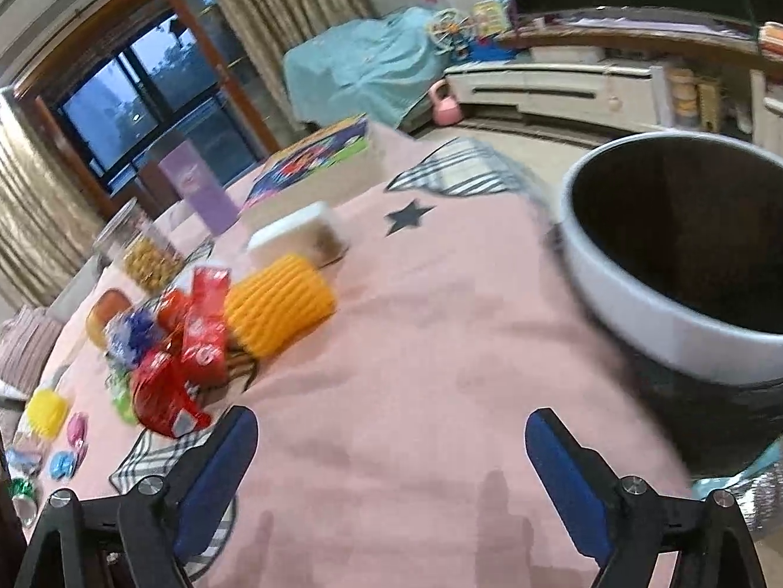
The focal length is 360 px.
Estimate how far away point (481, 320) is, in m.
0.196
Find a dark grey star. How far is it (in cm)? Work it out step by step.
Pixel: (408, 217)
Edge pixels: (389, 227), (428, 207)
Size in pixels = sqrt((428 - 389)**2 + (227 - 207)**2) = 44 px
Actual size ~ 3.8 cm
Distance from the camera = focal length * actual size / size in pixels = 360 * 3.8 / 44 = 31.1 cm
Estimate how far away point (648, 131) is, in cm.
90.2
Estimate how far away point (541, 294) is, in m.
0.182
